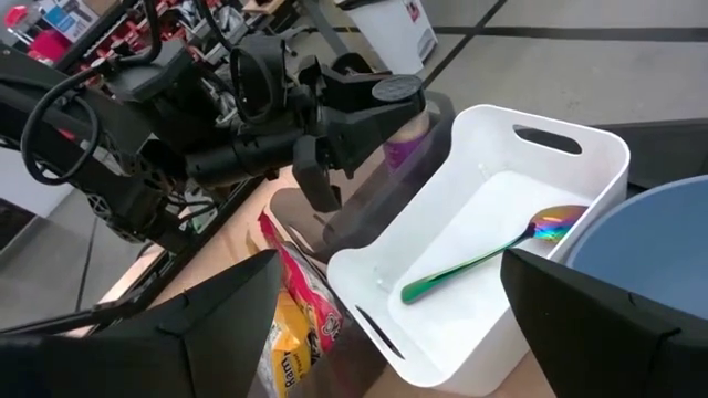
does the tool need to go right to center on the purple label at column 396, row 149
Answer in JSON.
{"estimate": true}

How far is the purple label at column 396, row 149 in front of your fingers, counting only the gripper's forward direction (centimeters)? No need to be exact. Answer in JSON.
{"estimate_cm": 23}

